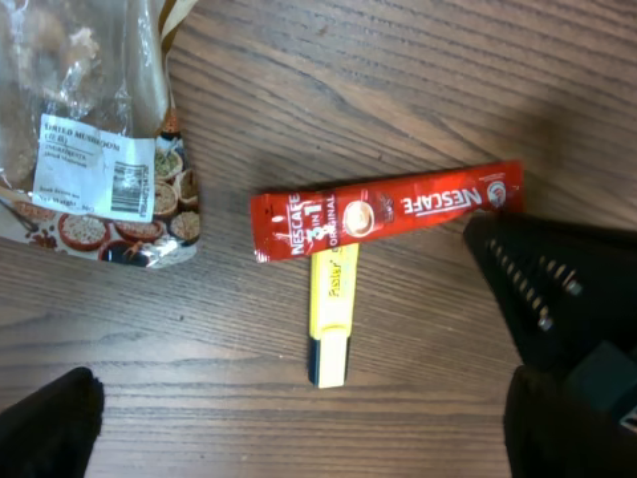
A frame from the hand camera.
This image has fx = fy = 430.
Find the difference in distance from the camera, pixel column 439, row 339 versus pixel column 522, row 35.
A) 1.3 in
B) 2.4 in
B)

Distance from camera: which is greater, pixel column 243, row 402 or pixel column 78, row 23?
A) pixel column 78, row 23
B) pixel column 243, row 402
B)

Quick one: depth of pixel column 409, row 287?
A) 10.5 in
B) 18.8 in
A)

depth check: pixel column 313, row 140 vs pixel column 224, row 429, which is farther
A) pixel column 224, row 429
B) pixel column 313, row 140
A)

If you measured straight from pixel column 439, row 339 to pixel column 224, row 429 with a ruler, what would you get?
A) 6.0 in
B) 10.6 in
A)

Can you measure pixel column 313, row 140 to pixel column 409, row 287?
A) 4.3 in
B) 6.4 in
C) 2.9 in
A)

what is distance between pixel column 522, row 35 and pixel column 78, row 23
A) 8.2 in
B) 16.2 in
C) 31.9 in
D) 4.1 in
A)

